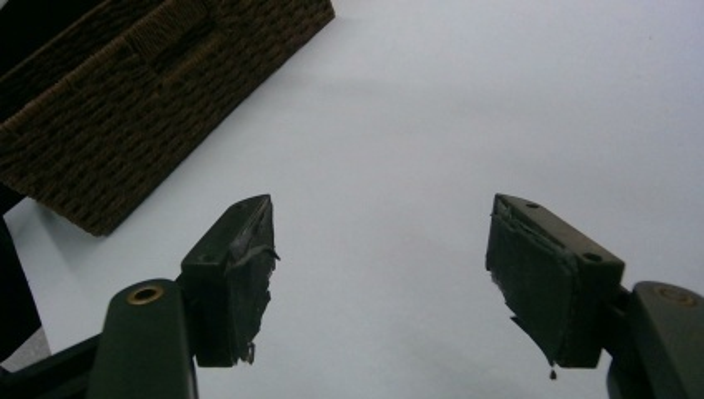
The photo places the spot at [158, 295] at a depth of 6.8cm.
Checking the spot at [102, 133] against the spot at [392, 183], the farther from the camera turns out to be the spot at [102, 133].
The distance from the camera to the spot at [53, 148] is 30.0cm.
